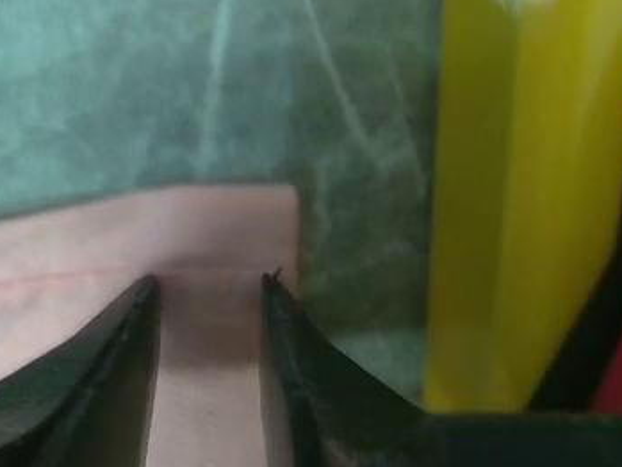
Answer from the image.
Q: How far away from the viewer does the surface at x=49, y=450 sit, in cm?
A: 6.6 cm.
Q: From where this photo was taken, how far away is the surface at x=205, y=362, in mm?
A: 160 mm.
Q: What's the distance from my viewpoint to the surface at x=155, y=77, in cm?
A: 13.6 cm.
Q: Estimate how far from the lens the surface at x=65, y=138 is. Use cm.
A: 13.4 cm.
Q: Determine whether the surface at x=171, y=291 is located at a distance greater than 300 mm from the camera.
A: No.
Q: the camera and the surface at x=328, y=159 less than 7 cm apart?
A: No.
